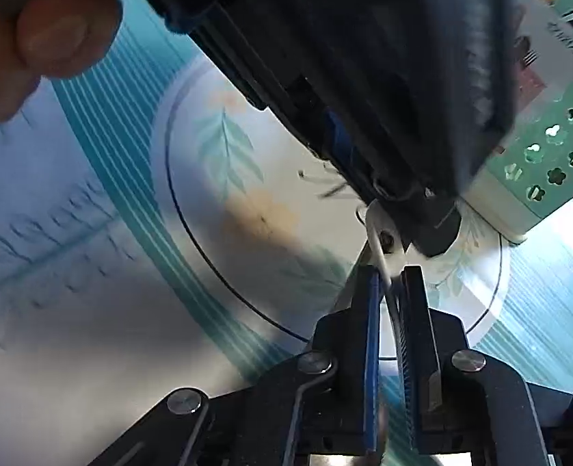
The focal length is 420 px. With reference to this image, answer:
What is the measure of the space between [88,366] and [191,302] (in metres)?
0.042

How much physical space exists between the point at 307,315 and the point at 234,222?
4.4 cm

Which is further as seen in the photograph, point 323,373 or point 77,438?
point 77,438

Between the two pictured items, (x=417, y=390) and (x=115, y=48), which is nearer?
(x=417, y=390)

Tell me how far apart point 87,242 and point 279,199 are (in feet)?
0.258

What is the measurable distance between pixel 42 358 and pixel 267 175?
0.114 m

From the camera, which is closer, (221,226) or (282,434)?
(282,434)

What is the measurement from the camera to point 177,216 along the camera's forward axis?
0.492ft

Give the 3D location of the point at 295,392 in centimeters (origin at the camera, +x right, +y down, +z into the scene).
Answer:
(0.0, 2.9, 7.3)

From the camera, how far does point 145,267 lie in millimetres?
136

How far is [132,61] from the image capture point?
17.4 centimetres

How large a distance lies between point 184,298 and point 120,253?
0.026m

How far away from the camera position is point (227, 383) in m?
0.127

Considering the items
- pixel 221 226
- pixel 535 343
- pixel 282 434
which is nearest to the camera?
pixel 282 434

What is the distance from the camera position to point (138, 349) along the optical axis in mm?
122

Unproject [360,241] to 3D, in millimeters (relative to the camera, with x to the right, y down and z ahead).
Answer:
(31, 4, 177)

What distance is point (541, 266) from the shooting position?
0.710 feet

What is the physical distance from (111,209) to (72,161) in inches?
1.00

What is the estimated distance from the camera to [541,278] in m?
0.211

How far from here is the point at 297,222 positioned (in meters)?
0.169

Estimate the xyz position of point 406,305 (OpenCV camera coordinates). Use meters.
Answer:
(0.030, 0.019, 0.102)

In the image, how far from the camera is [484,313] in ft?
0.595

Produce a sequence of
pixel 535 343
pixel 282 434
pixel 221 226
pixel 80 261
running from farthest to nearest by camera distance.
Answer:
1. pixel 535 343
2. pixel 221 226
3. pixel 80 261
4. pixel 282 434
